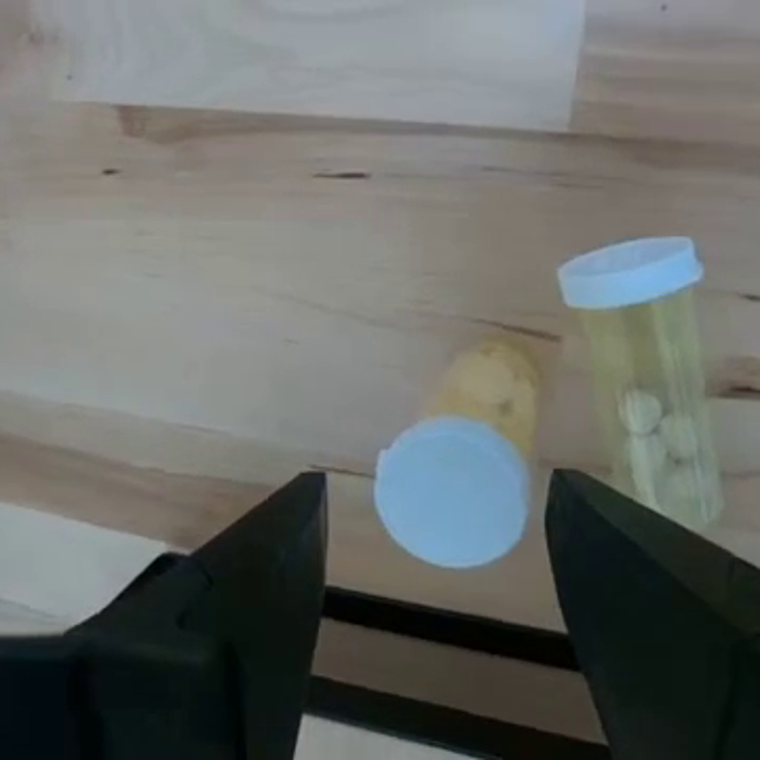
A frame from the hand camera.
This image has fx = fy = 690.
> To help a person at the camera spot the white cap at pixel (448, 467), should I tell them it's right or left of the yellowish bottle at pixel (628, 283)?
left
> With the photo rotated by one half turn, is the yellowish bottle at pixel (628, 283) to the left or right of the white cap at pixel (448, 467)?
left
